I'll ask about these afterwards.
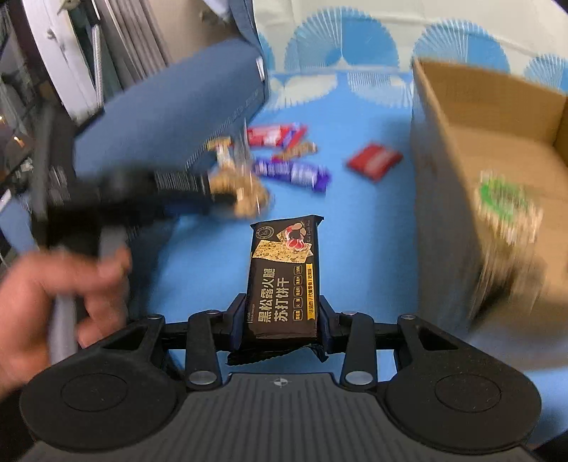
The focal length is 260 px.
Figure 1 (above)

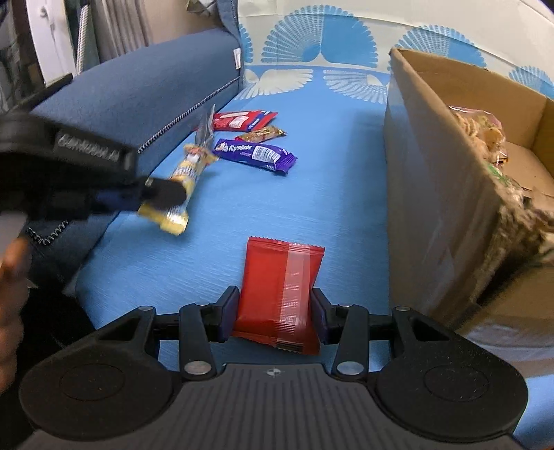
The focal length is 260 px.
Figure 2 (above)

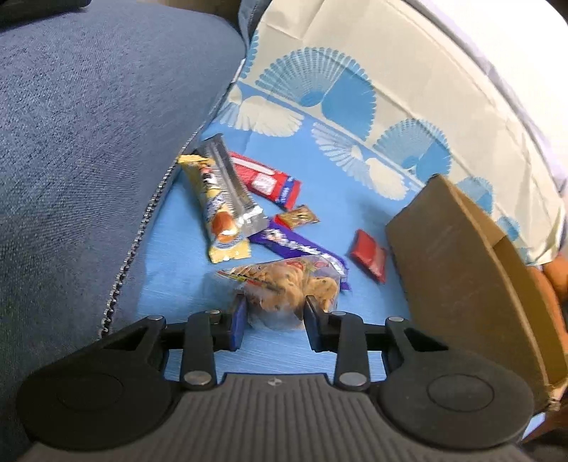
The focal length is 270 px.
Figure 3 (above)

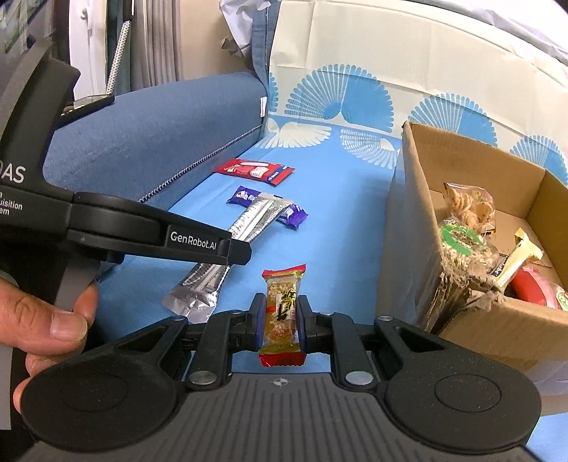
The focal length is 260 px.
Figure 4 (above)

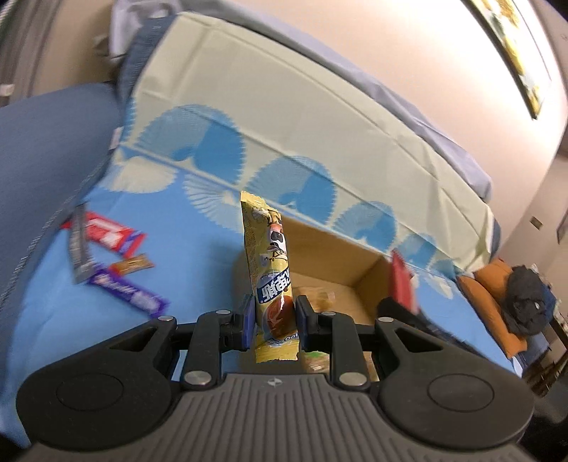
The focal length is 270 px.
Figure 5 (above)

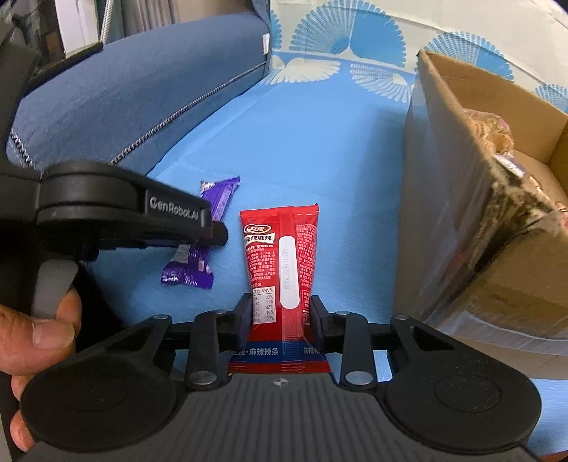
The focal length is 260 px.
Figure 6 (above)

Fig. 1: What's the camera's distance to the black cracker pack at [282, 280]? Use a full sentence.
The scene depth at the black cracker pack at [282, 280] is 134 mm.
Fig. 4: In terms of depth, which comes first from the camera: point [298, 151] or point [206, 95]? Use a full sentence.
In the comparison between point [298, 151] and point [206, 95], the closer to the camera is point [206, 95].
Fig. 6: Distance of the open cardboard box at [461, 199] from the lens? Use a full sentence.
Along the camera's viewing axis, the open cardboard box at [461, 199] is 87 mm out.
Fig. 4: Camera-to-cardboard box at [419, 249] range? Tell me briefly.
The depth of the cardboard box at [419, 249] is 129 mm.
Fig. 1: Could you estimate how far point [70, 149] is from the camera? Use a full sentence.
The distance between the camera and point [70, 149] comes out to 128 mm.
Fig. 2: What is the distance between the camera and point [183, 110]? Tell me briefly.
The distance between the lens and point [183, 110] is 374 mm.
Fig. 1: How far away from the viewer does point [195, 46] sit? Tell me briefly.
Along the camera's viewing axis, point [195, 46] is 741 mm out.
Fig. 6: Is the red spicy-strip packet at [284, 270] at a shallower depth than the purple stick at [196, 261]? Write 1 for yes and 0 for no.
1
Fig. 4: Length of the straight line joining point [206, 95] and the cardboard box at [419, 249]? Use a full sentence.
The estimated distance from the cardboard box at [419, 249] to point [206, 95] is 444 mm.
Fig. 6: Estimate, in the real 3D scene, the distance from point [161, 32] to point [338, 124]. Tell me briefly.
Straight-line distance, point [161, 32] to point [338, 124]: 315 mm.
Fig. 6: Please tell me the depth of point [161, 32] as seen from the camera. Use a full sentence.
The distance between the camera and point [161, 32] comes out to 285 mm.
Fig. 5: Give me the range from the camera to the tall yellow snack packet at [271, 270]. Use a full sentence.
The range from the camera to the tall yellow snack packet at [271, 270] is 155 mm.
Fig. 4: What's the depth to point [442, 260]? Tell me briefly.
Along the camera's viewing axis, point [442, 260] is 94 mm out.
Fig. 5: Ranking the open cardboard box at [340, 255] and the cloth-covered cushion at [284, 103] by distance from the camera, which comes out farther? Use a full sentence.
Between the cloth-covered cushion at [284, 103] and the open cardboard box at [340, 255], the one that lies farther from the camera is the cloth-covered cushion.
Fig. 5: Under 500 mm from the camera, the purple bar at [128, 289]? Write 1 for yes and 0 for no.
1
